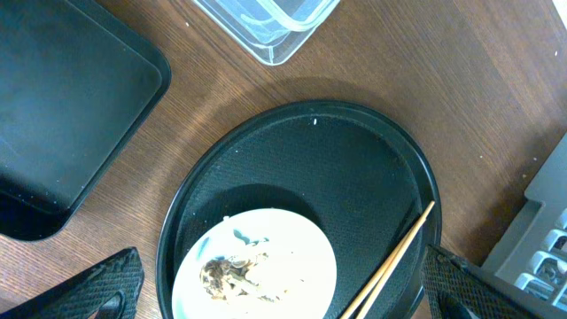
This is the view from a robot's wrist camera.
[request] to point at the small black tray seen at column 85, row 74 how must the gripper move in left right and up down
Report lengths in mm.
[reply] left by 180; up by 29
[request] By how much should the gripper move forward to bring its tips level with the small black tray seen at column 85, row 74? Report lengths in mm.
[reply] 193
